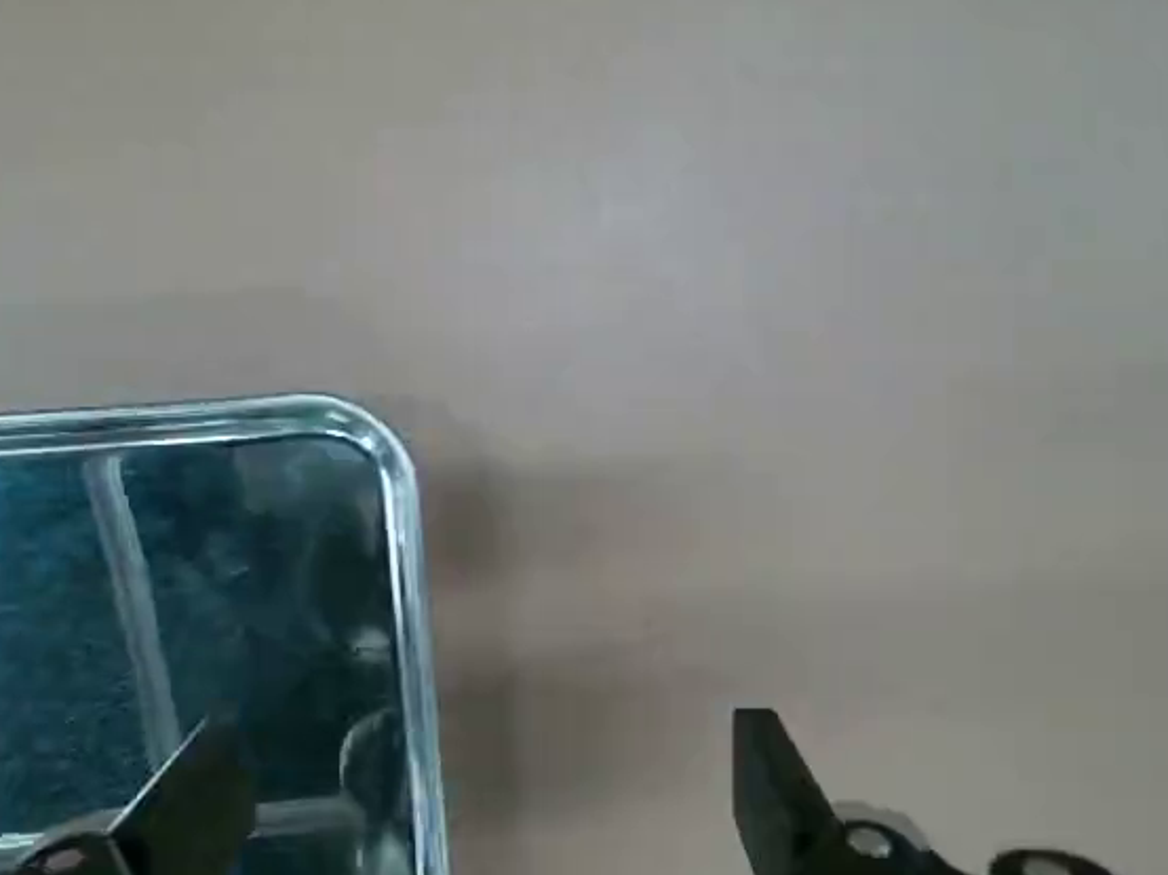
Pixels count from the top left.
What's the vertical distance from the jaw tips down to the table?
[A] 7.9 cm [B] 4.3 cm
A
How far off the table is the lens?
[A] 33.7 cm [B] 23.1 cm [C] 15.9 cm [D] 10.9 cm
B
